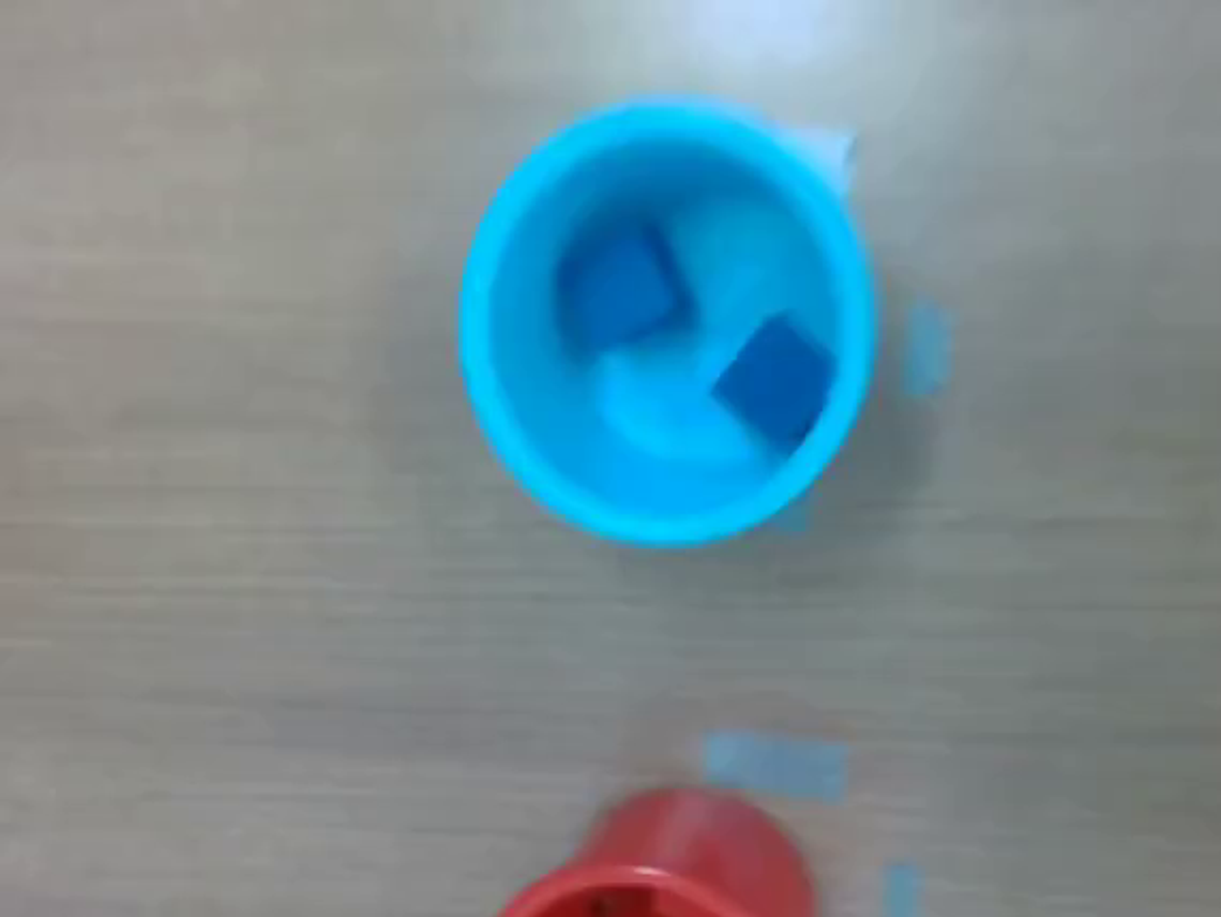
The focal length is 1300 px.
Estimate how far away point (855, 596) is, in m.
0.385
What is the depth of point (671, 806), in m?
0.392
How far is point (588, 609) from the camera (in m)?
0.405
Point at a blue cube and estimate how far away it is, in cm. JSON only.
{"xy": [778, 380], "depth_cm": 35.2}
